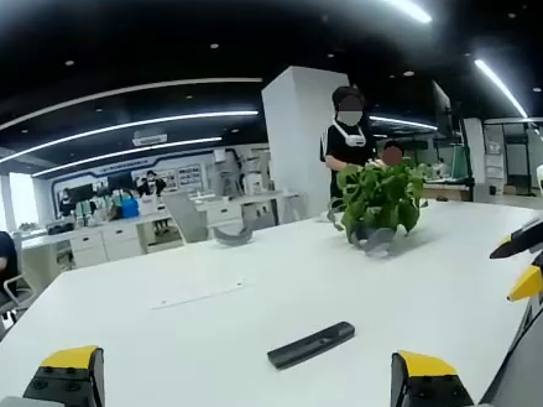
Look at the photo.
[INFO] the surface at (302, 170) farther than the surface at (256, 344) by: 290 cm
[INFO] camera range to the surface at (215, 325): 46 cm
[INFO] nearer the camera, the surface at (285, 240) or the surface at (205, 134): The surface at (285, 240)
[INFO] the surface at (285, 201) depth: 352 cm
